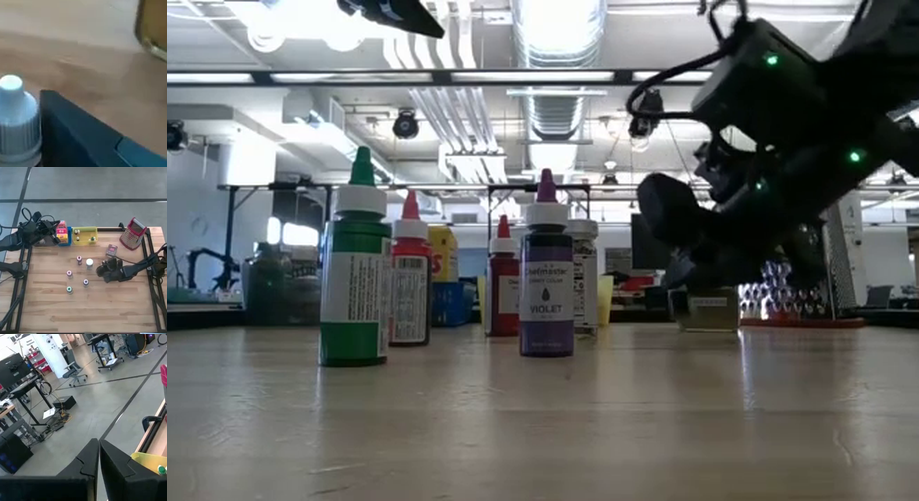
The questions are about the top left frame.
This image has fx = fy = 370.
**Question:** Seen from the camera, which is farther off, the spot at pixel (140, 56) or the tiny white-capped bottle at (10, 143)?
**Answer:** the spot at pixel (140, 56)

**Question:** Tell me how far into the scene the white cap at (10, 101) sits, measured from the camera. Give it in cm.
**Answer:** approximately 9.3cm

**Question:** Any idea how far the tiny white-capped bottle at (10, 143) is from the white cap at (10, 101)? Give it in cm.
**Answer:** approximately 1.1cm

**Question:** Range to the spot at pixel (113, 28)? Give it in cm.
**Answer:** approximately 18.3cm

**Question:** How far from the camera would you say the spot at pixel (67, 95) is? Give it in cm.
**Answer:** approximately 16.3cm

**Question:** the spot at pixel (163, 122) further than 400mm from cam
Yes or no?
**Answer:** no

